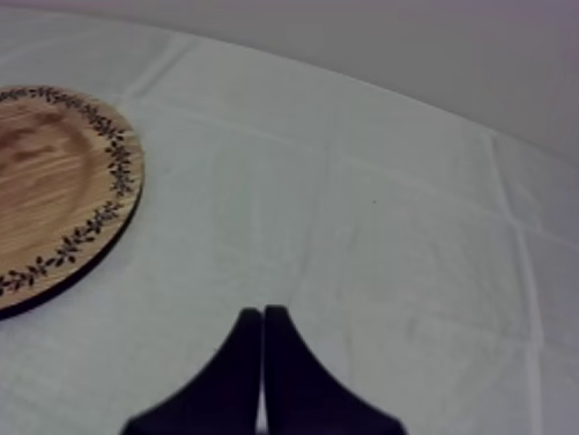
<question>Is the surface at x=180, y=268 farther from the camera than the surface at x=112, y=22, or is it the other way around?</question>
<answer>surface at x=112, y=22</answer>
<question>How far off is the table @ x=401, y=231 from whoever took this picture? Use mm. Just the number.</question>
<answer>411</answer>
<question>Tell me the distance from the viewpoint to the surface at x=540, y=51. Use mm. Just the number.</question>
<answer>545</answer>
<question>What's the distance from my viewpoint to the surface at x=292, y=238? Use mm. Just the number.</question>
<answer>373</answer>
<question>The surface at x=179, y=293 — depth? Use mm. Just the number.</question>
<answer>307</answer>
